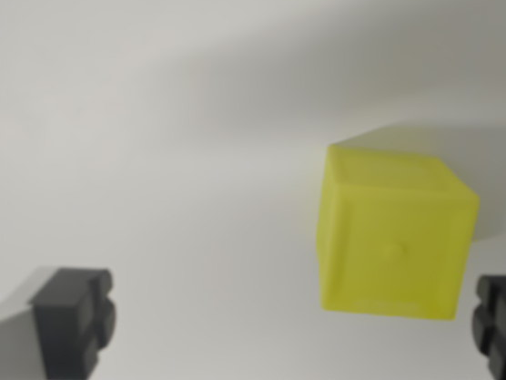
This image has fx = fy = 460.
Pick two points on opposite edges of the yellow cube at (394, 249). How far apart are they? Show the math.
Real span ≈ 7.3 cm
Endpoints: (388, 314), (404, 153)
Apparent span = √((404 - 388)² + (314 - 153)²) = 162 px
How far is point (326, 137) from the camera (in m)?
0.216
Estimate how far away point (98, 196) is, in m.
0.226
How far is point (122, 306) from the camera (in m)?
0.244
